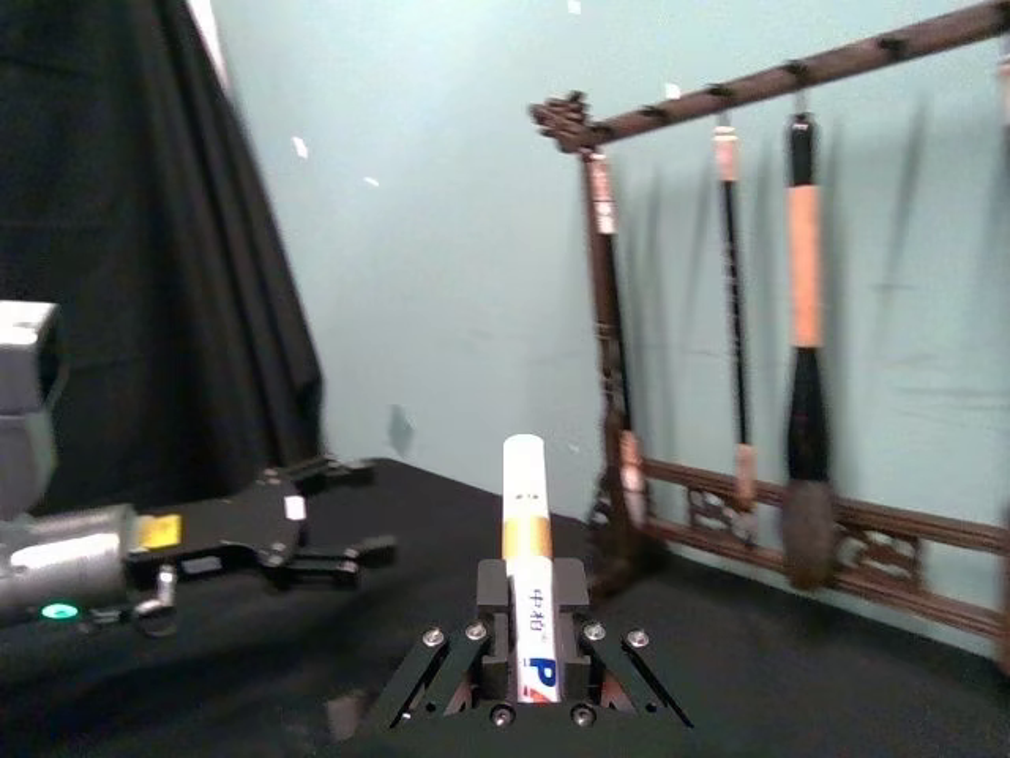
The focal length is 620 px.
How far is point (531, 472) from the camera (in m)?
0.175
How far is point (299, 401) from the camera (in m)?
1.041
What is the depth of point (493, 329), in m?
0.656
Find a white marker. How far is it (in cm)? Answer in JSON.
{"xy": [527, 553], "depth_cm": 15.7}
